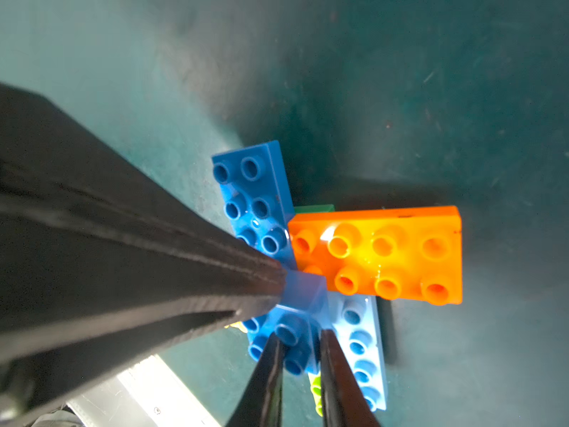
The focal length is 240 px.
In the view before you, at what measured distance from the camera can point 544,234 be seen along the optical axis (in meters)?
0.09

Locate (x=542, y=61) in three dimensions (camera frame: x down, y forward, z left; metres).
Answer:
(-0.045, 0.073, -0.082)

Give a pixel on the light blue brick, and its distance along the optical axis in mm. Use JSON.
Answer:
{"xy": [359, 344], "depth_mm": 111}

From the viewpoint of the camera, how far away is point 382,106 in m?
0.10

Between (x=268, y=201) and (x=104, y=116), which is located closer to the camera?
(x=268, y=201)

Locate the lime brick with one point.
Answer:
(316, 392)

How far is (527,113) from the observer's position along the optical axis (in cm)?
7.8

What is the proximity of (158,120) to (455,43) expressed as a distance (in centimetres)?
15.7

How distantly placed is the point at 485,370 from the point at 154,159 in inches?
8.66

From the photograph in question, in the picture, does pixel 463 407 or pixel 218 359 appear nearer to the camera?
pixel 463 407

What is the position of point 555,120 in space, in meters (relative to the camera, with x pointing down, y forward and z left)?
(-0.028, 0.075, -0.089)

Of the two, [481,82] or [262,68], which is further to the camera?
[262,68]

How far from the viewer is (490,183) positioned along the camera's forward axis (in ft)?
0.29

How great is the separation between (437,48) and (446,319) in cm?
10.8

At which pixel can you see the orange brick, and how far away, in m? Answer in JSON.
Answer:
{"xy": [382, 255], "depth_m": 0.087}

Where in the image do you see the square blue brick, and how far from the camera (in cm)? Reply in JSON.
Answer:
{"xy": [305, 292], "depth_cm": 9.3}

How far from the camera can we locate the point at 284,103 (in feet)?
0.37

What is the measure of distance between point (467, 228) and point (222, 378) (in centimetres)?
22.8

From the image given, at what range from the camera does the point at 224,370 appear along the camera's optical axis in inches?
8.51

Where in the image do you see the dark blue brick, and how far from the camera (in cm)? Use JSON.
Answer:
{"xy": [252, 193], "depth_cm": 10.7}

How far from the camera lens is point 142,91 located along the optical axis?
0.497ft

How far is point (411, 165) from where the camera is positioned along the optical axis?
9.8 cm
